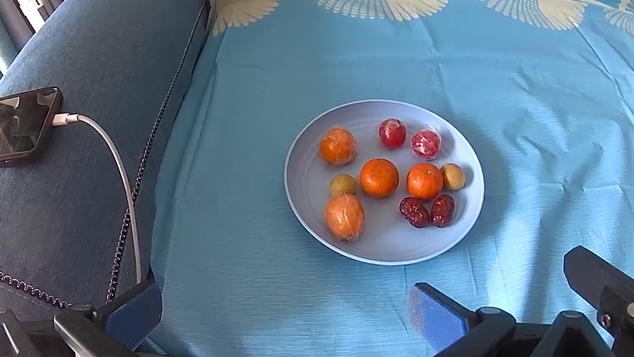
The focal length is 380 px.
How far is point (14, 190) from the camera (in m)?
0.236
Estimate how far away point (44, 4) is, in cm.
60.8
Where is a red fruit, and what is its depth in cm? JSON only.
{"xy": [390, 129], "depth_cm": 38.2}
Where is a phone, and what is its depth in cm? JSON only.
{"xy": [7, 129], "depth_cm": 25.0}
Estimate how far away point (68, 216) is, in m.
0.260
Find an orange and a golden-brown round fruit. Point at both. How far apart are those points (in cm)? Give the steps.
Orange: pixel (379, 173), depth: about 34.6 cm
Golden-brown round fruit: pixel (345, 210), depth: about 32.6 cm
Offset in the image plane: about 4.8 cm
Depth offset = 34.6 - 32.6 = 2.0 cm
Straight-line distance = sqrt(offset in the image plane^2 + depth offset^2) = sqrt(4.8^2 + 2.0^2) = 5.2 cm
